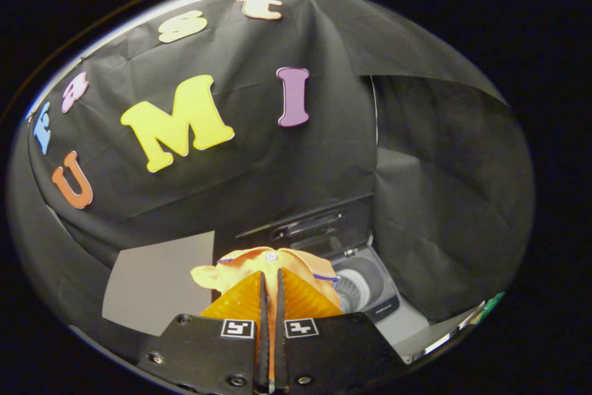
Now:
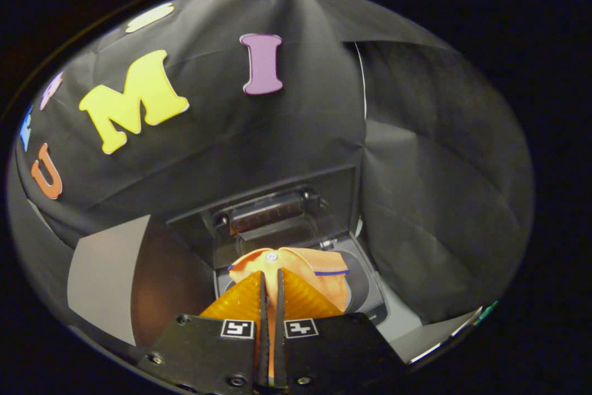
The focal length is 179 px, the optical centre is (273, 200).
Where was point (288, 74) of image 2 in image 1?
[313, 106]
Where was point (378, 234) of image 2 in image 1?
[388, 246]
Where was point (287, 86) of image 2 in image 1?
[312, 117]
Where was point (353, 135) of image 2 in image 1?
[366, 162]
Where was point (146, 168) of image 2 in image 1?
[186, 188]
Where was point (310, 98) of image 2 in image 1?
[332, 130]
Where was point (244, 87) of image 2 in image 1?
[279, 120]
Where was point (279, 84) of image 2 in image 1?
[306, 116]
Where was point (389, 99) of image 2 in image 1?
[397, 129]
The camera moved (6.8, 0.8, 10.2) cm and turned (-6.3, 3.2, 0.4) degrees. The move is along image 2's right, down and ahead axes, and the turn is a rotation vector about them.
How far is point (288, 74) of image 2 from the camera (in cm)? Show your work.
In image 1: (313, 106)
Lens distortion: too large to triangulate
Depth by eye ≈ 40.7 cm
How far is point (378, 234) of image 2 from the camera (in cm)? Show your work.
In image 1: (388, 246)
Lens distortion: too large to triangulate
Depth by eye ≈ 70.9 cm
